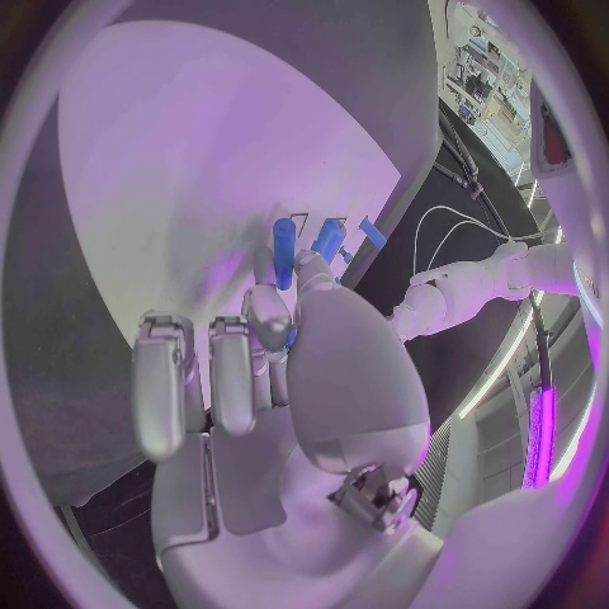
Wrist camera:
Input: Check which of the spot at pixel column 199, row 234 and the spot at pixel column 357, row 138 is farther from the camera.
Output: The spot at pixel column 357, row 138
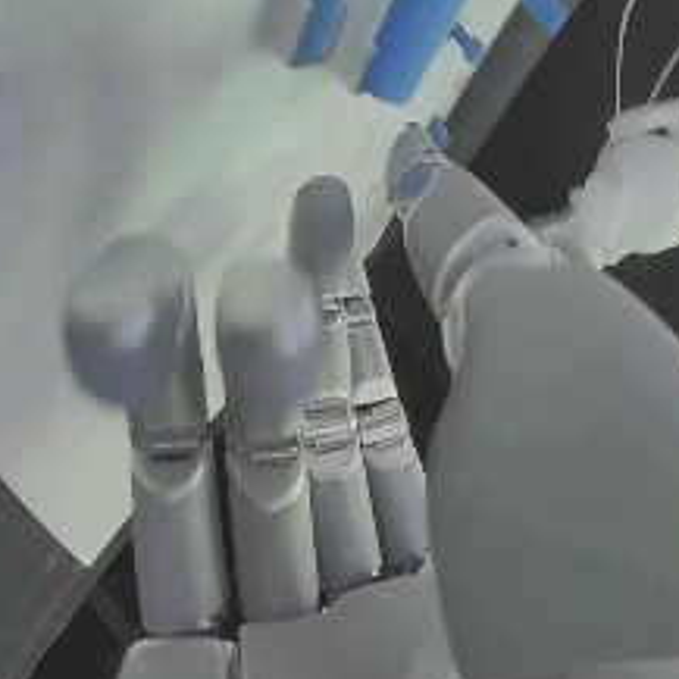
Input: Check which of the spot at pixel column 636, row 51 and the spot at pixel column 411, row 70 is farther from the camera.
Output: The spot at pixel column 636, row 51
